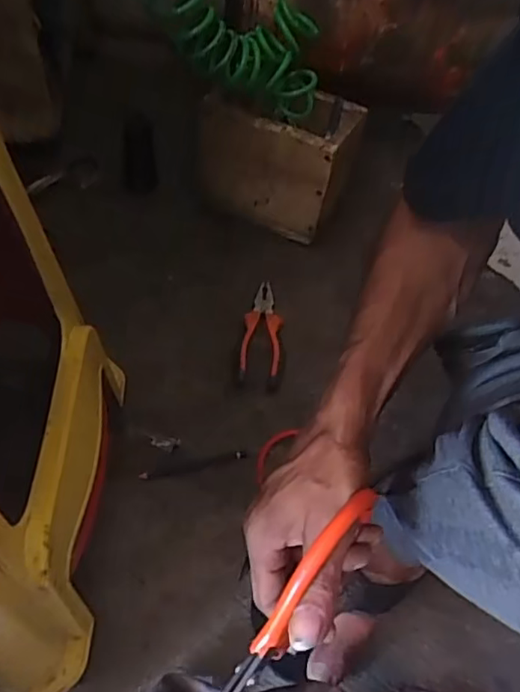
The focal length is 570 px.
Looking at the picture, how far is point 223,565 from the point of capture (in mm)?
576

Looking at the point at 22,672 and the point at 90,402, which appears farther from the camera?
the point at 90,402

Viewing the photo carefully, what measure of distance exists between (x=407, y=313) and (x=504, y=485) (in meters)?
0.173

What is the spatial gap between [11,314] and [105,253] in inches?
5.63

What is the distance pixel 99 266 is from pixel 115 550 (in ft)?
1.176

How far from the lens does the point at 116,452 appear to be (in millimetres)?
619

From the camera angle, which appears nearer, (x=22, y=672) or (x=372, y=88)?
(x=22, y=672)

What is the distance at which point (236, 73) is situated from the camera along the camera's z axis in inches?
27.51

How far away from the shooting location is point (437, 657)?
0.549m

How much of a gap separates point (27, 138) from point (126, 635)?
26.77 inches

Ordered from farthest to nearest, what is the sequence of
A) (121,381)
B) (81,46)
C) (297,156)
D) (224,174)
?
1. (81,46)
2. (224,174)
3. (297,156)
4. (121,381)

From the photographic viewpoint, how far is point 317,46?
0.798m

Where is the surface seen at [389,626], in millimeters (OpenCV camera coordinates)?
(126, 272, 560)

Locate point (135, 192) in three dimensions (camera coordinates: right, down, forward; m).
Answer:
(-0.189, -0.231, 0.862)

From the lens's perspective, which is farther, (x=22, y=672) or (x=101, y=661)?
(x=101, y=661)

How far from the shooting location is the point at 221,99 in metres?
0.759

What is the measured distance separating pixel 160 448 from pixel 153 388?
7.7 cm

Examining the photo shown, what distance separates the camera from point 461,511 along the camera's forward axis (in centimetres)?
29.3

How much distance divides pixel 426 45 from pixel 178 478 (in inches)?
27.93

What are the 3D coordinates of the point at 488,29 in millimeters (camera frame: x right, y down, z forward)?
(336, -466, 837)

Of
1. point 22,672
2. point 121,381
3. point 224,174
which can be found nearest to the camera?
point 22,672

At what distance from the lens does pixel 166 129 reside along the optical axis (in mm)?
810

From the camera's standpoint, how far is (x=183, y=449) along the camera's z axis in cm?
63.7
